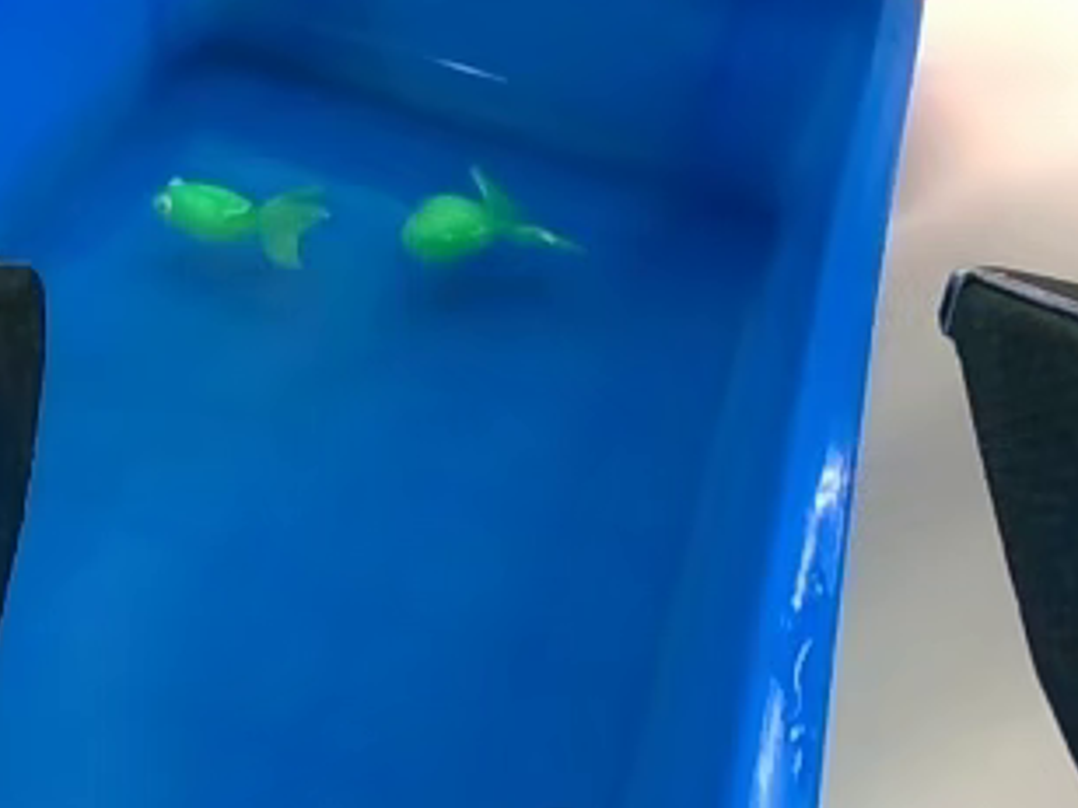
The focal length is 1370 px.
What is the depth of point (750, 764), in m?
0.154
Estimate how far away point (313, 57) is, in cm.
36.5
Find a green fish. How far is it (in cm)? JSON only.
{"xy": [201, 208], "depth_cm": 31.7}
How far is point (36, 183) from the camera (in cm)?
31.6
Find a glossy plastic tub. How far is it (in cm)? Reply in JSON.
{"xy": [498, 774], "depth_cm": 21.8}
